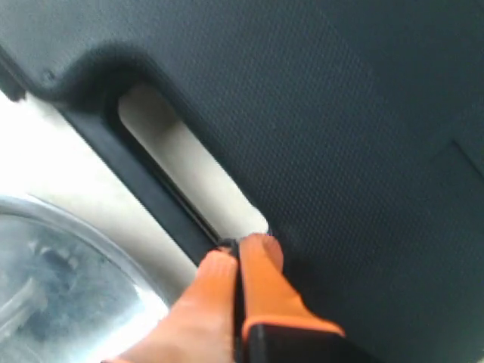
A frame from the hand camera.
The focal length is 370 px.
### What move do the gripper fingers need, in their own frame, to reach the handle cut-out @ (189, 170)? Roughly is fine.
The three-part move needed to put the fingertips on the handle cut-out @ (189, 170) is 3 cm to the left, 0 cm up and 9 cm forward.

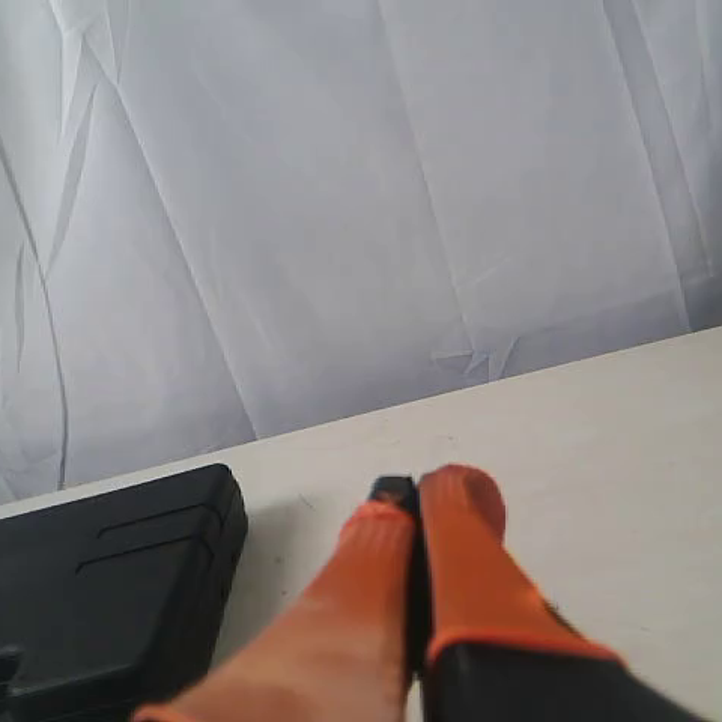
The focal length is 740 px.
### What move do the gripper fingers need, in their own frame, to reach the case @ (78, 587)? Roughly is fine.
The three-part move needed to put the fingertips on the case @ (78, 587) is 20 cm to the left, 23 cm down and 27 cm forward.

